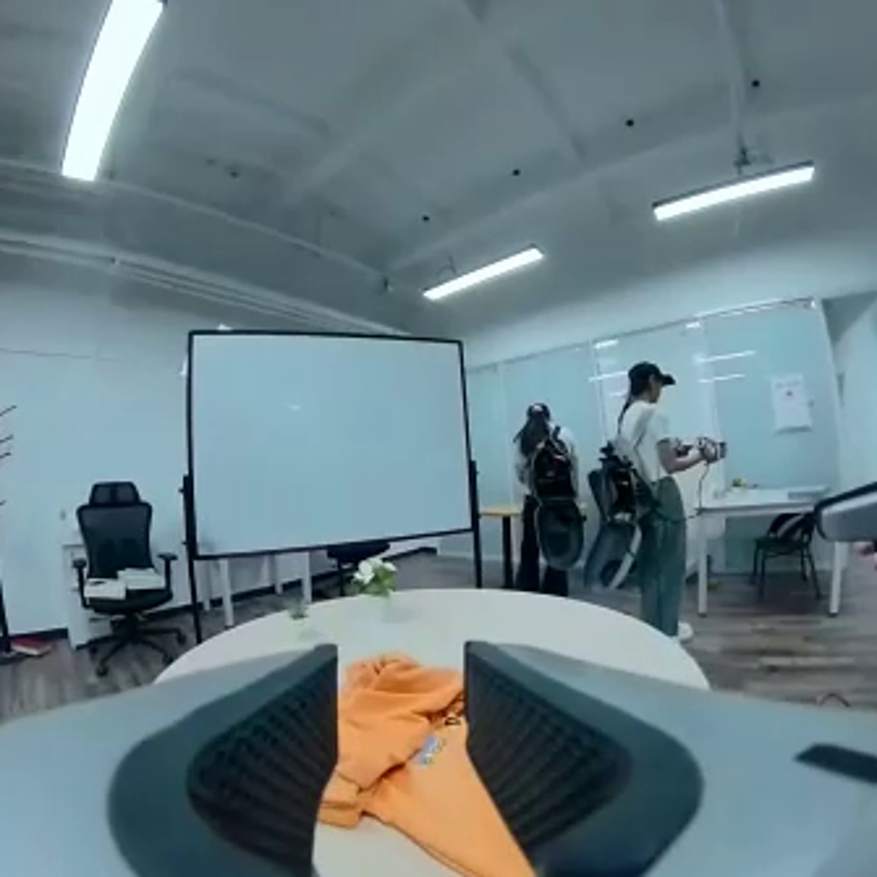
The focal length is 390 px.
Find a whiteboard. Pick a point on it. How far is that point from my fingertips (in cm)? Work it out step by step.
Where the fingertips would meet: pixel (420, 632), depth ~ 11.0 cm
Whiteboard: pixel (320, 441), depth ~ 158.0 cm
Ahead = object depth - fingertip depth = 158.0 - 11.0 = 147.0 cm
Right of the fingertips ~ -30.3 cm
Down from the fingertips ~ -9.5 cm
Total distance = sqrt(ahead**2 + right**2 + down**2) = sqrt(147.0**2 + (-30.3)**2 + (-9.5)**2) = 150.4 cm
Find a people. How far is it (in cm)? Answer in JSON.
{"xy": [545, 459], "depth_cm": 259.4}
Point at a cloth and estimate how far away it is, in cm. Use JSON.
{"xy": [401, 765], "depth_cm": 39.8}
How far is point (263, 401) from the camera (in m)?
1.512
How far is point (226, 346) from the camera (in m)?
1.479
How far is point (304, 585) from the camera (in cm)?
331.1
